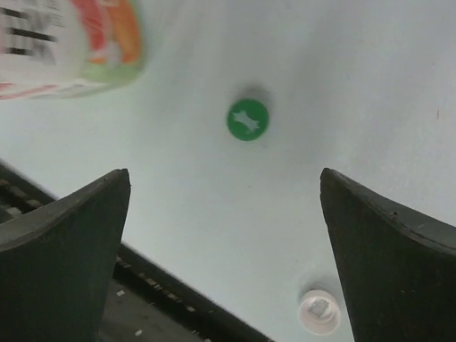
1. Putting the white cap at <320, 312> and the green cap at <249, 117> in a lunchbox without changing their sideways order in the image, on which side does the white cap at <320, 312> end up: left or right?
right
2. Which half of the photo would you search to find the white cap at <320, 312>, right or left?
right
